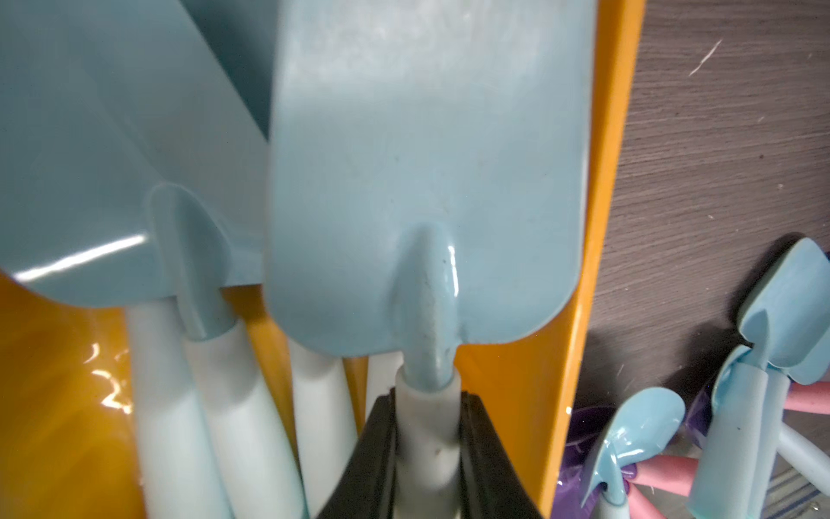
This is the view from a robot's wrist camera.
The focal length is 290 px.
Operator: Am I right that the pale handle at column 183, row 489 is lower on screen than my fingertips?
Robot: yes
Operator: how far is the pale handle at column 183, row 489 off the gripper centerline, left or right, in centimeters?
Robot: 7.8 cm left
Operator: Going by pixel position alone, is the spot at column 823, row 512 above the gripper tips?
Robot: no
